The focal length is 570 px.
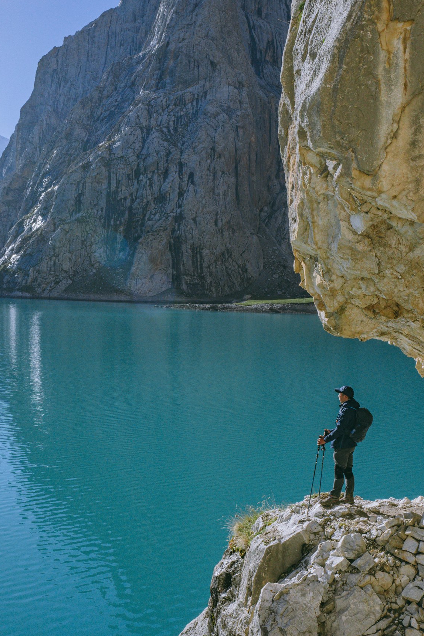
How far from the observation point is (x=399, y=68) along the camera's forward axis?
704cm

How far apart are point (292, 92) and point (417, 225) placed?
11.9ft

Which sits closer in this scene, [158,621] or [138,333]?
[158,621]

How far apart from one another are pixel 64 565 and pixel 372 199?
1391cm

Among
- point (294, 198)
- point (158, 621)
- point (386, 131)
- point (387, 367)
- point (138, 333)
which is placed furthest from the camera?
point (138, 333)

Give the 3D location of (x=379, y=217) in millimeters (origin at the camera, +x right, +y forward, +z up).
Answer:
(2457, 8551, 1465)

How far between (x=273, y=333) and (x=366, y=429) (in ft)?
195

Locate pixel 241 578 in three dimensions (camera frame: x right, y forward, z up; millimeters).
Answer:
(415, 7948, -3698)

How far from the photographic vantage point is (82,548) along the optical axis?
17.5 metres

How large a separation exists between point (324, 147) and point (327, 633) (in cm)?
608

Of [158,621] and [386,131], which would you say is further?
[158,621]

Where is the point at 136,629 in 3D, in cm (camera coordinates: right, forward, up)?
(-186, 1370, -765)

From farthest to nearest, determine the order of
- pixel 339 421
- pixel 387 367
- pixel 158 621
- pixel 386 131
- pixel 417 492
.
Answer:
pixel 387 367, pixel 417 492, pixel 158 621, pixel 339 421, pixel 386 131

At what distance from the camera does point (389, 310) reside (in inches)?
412

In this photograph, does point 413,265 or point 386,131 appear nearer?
point 386,131

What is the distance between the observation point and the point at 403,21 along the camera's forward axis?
6.91 m

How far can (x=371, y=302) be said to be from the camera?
10428mm

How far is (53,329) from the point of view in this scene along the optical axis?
68.0 m

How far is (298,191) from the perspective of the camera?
10.1 metres

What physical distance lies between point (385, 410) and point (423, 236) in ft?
84.1

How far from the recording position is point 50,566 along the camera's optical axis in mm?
16414

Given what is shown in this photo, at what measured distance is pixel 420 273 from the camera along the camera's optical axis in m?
9.17

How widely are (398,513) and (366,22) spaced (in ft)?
19.6
